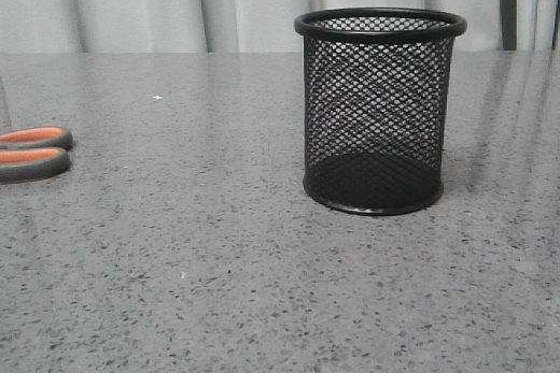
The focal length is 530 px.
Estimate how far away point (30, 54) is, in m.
0.670
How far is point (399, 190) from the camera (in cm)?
27.5
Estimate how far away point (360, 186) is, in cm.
27.6
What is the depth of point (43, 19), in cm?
65.3
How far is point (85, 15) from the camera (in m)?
0.697
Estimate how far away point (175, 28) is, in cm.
66.0
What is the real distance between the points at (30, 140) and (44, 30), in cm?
35.2
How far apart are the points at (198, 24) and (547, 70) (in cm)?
46.2
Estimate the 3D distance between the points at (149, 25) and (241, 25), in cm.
13.0
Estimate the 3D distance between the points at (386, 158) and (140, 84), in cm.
54.9
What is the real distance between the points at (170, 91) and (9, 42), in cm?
20.7
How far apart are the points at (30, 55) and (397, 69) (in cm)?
58.5
